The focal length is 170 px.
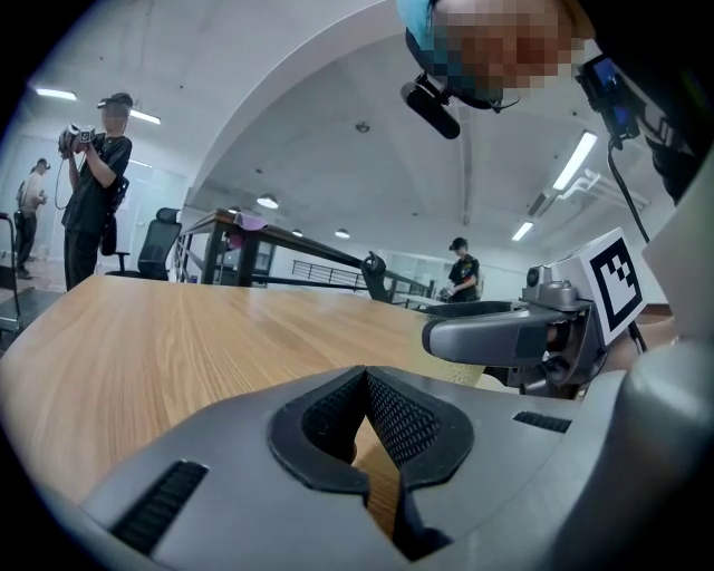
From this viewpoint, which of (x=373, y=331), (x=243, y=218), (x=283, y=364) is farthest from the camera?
(x=243, y=218)

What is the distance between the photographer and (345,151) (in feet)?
9.95

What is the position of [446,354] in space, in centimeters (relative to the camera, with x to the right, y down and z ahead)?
(5.5, 4.5, 9.7)

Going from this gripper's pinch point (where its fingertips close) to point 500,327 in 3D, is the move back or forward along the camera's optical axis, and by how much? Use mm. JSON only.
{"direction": "back", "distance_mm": 30}

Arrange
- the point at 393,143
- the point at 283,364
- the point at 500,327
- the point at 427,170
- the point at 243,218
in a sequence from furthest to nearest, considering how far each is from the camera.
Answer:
the point at 427,170, the point at 393,143, the point at 243,218, the point at 283,364, the point at 500,327

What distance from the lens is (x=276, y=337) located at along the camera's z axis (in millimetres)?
250

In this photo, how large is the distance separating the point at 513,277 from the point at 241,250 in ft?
21.84

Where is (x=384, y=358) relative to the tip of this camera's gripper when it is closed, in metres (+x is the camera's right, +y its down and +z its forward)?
(0.032, 0.072, 0.158)

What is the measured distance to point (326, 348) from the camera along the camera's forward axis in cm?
26.0

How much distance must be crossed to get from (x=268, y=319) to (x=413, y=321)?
0.53m

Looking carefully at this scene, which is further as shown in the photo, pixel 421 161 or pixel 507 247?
pixel 507 247

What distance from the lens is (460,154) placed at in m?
2.28

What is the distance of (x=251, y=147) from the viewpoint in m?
2.84

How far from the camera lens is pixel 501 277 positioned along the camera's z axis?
455.0cm

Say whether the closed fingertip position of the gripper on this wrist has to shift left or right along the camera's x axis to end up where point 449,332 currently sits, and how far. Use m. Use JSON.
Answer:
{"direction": "right", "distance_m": 0.046}

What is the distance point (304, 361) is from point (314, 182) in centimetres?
534.7

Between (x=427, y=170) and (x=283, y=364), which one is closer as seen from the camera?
(x=283, y=364)

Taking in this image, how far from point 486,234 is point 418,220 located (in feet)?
7.76

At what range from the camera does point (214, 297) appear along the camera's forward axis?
13.34 inches

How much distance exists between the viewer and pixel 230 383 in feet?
0.41

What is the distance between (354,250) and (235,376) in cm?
637.1

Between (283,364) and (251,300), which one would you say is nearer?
(283,364)

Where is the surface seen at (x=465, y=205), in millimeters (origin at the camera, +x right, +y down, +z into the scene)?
(2809, -2102, 3835)

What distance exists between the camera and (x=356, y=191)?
14.995ft

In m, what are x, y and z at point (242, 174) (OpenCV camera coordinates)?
(-3.480, -3.240, 3.831)

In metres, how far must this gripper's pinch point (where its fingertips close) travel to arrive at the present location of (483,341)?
0.07

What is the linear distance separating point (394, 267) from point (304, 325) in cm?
582.6
